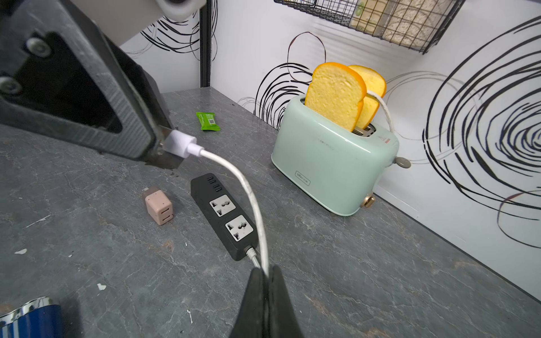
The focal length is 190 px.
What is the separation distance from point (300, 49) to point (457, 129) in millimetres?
397

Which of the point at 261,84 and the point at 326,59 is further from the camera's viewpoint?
the point at 261,84

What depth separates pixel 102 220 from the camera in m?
0.295

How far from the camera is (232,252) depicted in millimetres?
291

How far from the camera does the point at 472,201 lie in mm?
402

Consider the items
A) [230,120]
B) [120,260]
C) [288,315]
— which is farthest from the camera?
[230,120]

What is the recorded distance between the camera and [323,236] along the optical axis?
1.187ft

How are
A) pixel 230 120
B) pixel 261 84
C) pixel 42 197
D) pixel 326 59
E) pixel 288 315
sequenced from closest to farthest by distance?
pixel 288 315 → pixel 42 197 → pixel 326 59 → pixel 230 120 → pixel 261 84

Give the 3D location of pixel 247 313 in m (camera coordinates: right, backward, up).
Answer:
(-0.006, -0.066, -0.047)

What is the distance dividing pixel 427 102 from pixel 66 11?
529 millimetres

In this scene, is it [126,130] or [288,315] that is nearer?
[288,315]

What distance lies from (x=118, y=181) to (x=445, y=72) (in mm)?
647

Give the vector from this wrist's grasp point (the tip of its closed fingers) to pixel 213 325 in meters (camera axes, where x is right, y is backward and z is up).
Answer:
(-0.064, -0.138, -0.130)

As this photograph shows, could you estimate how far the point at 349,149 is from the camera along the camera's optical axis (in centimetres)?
32.1

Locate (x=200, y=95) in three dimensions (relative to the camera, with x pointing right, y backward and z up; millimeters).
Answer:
(-236, -685, 246)

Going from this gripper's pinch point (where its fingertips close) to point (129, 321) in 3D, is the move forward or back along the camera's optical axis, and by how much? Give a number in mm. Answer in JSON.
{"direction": "forward", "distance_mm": 124}

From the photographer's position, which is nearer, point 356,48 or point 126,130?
point 126,130

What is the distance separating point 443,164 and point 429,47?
0.286 meters

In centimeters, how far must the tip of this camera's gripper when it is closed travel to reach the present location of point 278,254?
23.8

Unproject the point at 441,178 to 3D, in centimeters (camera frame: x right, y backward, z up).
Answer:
(39.4, -42.2, -2.1)

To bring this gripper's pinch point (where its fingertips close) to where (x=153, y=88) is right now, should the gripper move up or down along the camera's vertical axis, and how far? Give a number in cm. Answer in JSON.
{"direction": "up", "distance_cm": 10.6}

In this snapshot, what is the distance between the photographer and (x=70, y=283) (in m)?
0.232

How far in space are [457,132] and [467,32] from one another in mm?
165

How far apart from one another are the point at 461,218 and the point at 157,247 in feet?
2.029

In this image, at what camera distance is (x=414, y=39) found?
24.4 cm

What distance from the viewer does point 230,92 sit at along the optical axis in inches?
29.43

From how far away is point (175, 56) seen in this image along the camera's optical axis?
67.7 centimetres
